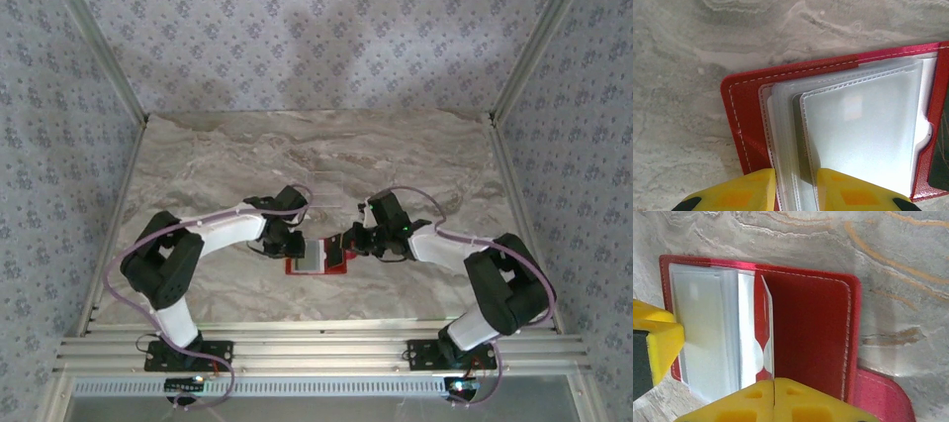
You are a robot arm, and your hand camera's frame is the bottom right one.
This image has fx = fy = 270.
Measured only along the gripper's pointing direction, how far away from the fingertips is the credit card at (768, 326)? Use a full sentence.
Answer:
Along the gripper's pointing direction, the credit card at (768, 326) lies ahead of the fingertips by 43 mm.
